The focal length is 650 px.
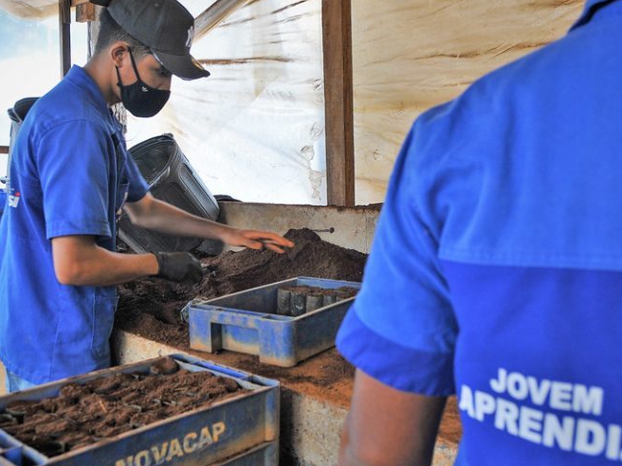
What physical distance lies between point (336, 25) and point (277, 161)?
184 cm

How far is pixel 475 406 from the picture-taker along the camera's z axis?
65cm

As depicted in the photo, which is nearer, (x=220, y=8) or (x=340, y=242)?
(x=340, y=242)

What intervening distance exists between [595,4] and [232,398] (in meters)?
1.28

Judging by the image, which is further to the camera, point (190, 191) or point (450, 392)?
point (190, 191)

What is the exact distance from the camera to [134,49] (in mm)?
2198

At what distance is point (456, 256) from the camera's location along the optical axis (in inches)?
25.0

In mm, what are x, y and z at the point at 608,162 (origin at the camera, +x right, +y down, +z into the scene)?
(258, -61, 568)

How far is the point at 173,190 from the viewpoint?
3923 millimetres

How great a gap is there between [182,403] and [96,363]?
0.67 meters

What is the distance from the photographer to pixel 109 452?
4.59 feet

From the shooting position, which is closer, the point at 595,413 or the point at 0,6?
the point at 595,413

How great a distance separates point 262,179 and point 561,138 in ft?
17.1

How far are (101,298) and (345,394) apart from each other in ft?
2.92

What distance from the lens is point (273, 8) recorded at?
5.34 meters

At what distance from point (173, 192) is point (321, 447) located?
2.47 meters

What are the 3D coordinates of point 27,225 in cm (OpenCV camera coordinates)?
(-92, -2, 208)

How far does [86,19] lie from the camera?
180 inches

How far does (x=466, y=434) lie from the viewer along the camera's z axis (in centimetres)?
69

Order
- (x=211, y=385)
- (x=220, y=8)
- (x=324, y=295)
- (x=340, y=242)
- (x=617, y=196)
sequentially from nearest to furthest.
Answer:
1. (x=617, y=196)
2. (x=211, y=385)
3. (x=324, y=295)
4. (x=340, y=242)
5. (x=220, y=8)

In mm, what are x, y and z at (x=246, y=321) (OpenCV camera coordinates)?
(-203, 281, 2051)

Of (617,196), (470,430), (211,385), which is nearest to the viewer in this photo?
(617,196)

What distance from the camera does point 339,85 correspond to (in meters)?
3.97
